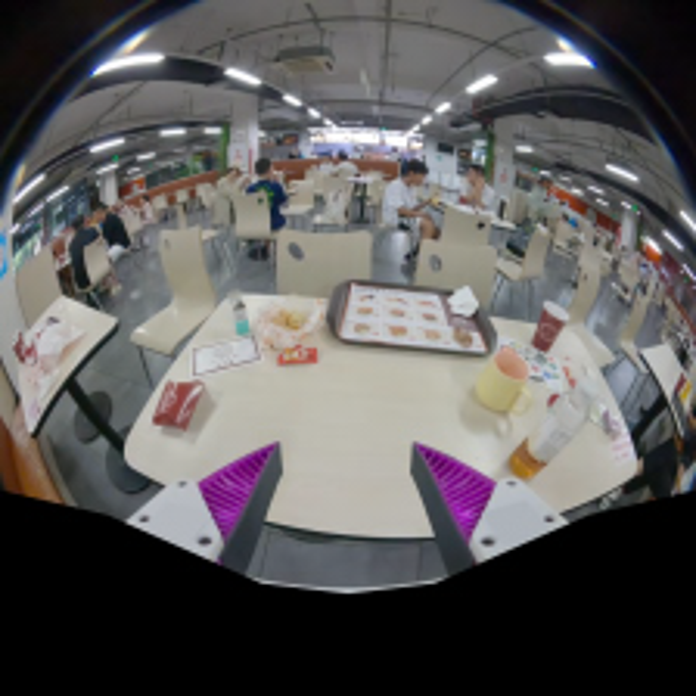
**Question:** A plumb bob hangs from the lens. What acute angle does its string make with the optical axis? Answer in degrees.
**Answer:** 49

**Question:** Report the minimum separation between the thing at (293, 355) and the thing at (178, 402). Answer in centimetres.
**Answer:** 16.6

